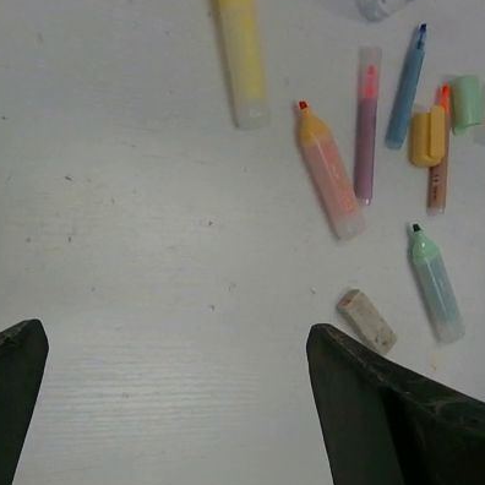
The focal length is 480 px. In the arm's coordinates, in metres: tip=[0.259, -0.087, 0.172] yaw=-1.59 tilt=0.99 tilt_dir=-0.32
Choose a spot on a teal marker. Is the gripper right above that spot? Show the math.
Teal marker: pixel (428, 262)
Where the gripper would land: (80, 315)
Offset right in the picture ≈ 0.266 m
Offset up in the picture ≈ 0.038 m
Picture right, in the arm's axes = (cos(yaw), sin(yaw)) = (cos(-1.59), sin(-1.59)) = (-0.019, -1.000)
Picture up, in the arm's axes = (-sin(yaw), cos(yaw)) = (1.000, -0.019)
Move = offset right × picture right + offset up × picture up = 0.266 × (-0.019, -1.000) + 0.038 × (1.000, -0.019) = (0.033, -0.267) m
Goal = tip + move = (0.259, -0.087) + (0.033, -0.267) = (0.292, -0.354) m
Length of the move = √(0.033² + (-0.267)²) = 0.269 m
Lined up (within 0.02 m)? 0.269 ≥ 0.02, so no
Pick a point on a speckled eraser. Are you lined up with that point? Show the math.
Speckled eraser: pixel (357, 308)
Where the gripper would land: (80, 315)
Offset right in the picture ≈ 0.199 m
Offset up in the picture ≈ 0.003 m
Picture right, in the arm's axes = (cos(yaw), sin(yaw)) = (cos(-1.59), sin(-1.59)) = (-0.019, -1.000)
Picture up, in the arm's axes = (-sin(yaw), cos(yaw)) = (1.000, -0.019)
Move = offset right × picture right + offset up × picture up = 0.199 × (-0.019, -1.000) + 0.003 × (1.000, -0.019) = (-0.001, -0.199) m
Goal = tip + move = (0.259, -0.087) + (-0.001, -0.199) = (0.258, -0.286) m
Length of the move = √((-0.001)² + (-0.199)²) = 0.199 m
Lined up (within 0.02 m)? 0.199 ≥ 0.02, so no
